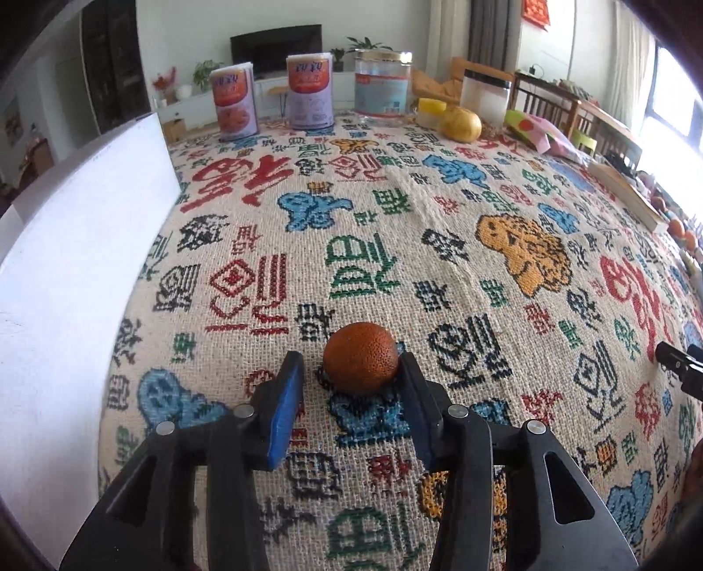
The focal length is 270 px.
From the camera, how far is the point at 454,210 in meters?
0.21

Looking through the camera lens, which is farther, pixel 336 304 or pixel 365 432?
pixel 336 304

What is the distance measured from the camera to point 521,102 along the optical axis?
1.49 m

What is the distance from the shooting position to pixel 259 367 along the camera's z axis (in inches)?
4.96

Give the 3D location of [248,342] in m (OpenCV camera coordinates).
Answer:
(-0.053, 0.027, 0.134)

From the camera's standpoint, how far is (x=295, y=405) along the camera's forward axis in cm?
9.7

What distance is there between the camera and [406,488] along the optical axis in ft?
0.29

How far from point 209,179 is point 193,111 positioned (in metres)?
2.70

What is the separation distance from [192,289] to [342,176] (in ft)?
0.55

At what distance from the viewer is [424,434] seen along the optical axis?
7.4cm

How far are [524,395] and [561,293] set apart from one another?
0.310 ft

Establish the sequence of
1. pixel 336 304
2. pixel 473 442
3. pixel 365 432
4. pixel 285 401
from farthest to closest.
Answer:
pixel 336 304, pixel 365 432, pixel 285 401, pixel 473 442

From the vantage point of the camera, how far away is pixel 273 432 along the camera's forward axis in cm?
7.1

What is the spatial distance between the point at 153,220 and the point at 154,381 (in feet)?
0.48

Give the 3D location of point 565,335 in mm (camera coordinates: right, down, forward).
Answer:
(140, 29, 132)

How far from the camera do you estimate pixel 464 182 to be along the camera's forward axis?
248 mm

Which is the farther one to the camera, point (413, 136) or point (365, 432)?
point (413, 136)
